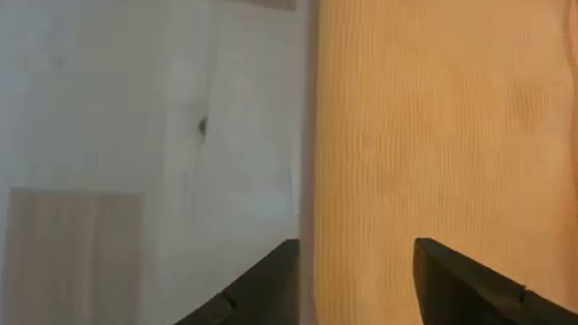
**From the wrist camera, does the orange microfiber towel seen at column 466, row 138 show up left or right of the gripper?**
Right

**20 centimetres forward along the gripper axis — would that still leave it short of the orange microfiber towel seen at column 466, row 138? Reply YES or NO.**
NO

